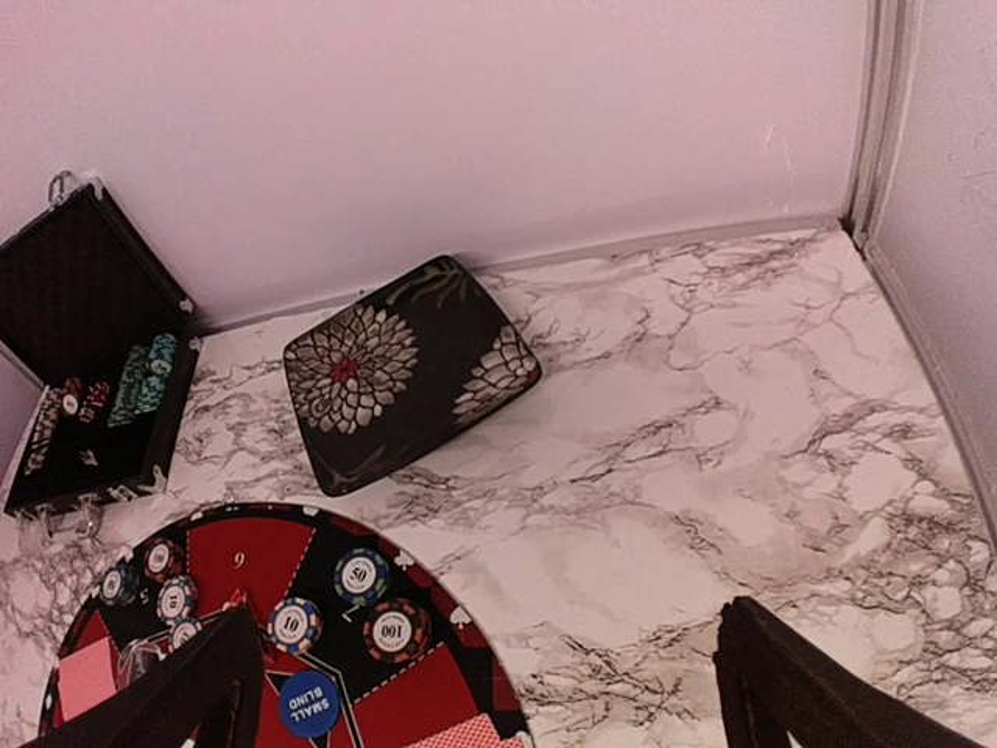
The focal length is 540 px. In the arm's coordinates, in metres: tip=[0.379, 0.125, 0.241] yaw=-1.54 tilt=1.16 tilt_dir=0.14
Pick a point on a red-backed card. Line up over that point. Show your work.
Red-backed card: at (479, 731)
Where the gripper would land: (590, 707)
Offset right in the image ~ -0.066 m
Offset up in the image ~ -0.011 m
Image right, in the arm's axes = (cos(yaw), sin(yaw)) = (cos(-1.54), sin(-1.54)) = (0.031, -1.000)
Image up, in the arm's axes = (-sin(yaw), cos(yaw)) = (1.000, 0.031)
Move = offset right * image right + offset up * image up = -0.066 * (0.031, -1.000) + (-0.011) * (1.000, 0.031) = (-0.013, 0.066) m
Goal = tip + move = (0.379, 0.125) + (-0.013, 0.066) = (0.366, 0.191) m
Distance to move = sqrt((-0.013)**2 + 0.066**2) = 0.067 m
Lined up before the move (within 0.02 m)? 0.067 >= 0.02, so no
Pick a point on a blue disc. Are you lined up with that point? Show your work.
Blue disc: at (309, 697)
Where the gripper would land: (590, 707)
Offset right in the image ~ -0.184 m
Offset up in the image ~ 0.007 m
Image right, in the arm's axes = (cos(yaw), sin(yaw)) = (cos(-1.54), sin(-1.54)) = (0.031, -1.000)
Image up, in the arm's axes = (-sin(yaw), cos(yaw)) = (1.000, 0.031)
Move = offset right * image right + offset up * image up = -0.184 * (0.031, -1.000) + 0.007 * (1.000, 0.031) = (0.001, 0.184) m
Goal = tip + move = (0.379, 0.125) + (0.001, 0.184) = (0.380, 0.309) m
Distance to move = sqrt(0.001**2 + 0.184**2) = 0.184 m
Lined up (within 0.02 m)? 0.184 >= 0.02, so no
